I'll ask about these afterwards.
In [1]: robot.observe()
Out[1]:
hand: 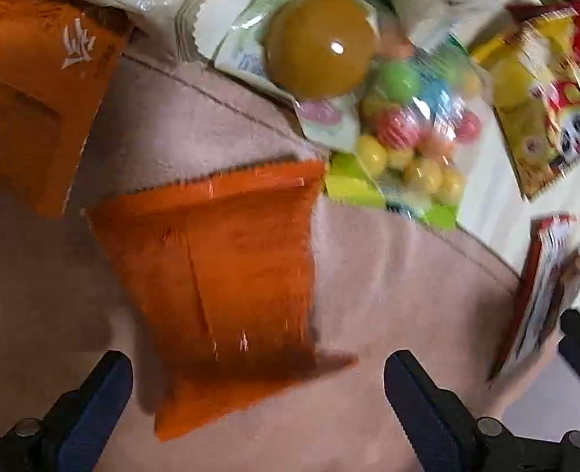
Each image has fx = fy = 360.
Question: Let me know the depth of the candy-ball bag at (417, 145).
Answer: 25.3 centimeters

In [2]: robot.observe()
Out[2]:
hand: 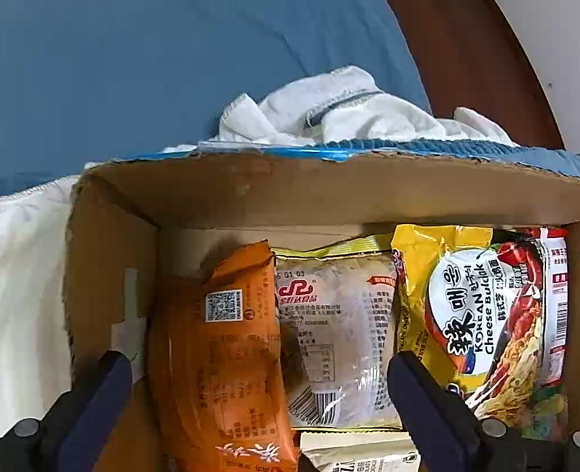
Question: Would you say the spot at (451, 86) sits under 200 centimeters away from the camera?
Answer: Yes

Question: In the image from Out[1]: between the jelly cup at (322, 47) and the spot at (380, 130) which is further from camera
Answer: The spot at (380, 130)

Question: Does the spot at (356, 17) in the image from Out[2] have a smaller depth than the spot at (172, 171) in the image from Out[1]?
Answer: No

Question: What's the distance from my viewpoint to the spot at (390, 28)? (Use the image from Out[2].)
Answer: 63.2 centimeters

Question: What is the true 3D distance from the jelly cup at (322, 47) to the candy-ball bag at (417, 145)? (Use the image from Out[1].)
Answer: 10.4 centimeters

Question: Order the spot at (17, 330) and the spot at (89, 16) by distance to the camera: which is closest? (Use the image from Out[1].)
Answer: The spot at (89, 16)

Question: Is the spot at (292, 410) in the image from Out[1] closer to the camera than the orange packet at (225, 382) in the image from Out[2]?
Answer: No

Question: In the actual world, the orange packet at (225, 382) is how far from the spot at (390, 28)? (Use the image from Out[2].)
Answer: 74.2 centimeters

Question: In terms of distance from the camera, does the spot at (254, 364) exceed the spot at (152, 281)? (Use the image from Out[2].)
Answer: No

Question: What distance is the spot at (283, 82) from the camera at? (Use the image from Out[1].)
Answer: 22.4 centimeters

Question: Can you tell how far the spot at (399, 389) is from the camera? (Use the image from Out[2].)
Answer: 10.0 centimeters

